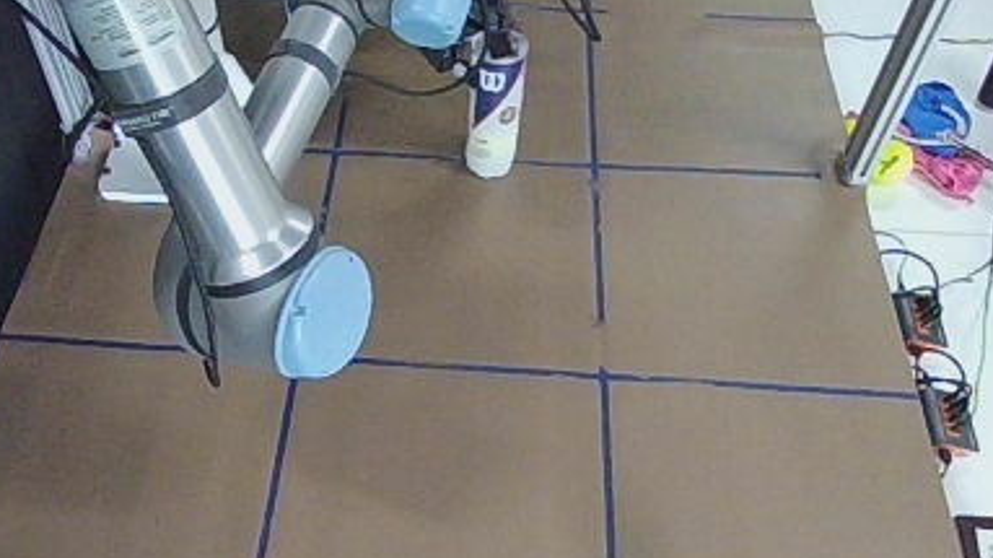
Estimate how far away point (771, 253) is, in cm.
136.0
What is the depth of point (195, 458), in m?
1.164
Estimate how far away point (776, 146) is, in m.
1.494
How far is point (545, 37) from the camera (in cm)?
164.2
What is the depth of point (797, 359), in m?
1.256
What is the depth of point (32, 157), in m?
1.539
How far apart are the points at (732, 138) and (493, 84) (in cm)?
43.3
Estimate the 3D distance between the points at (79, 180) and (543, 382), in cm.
76.7
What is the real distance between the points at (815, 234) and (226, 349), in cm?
92.5
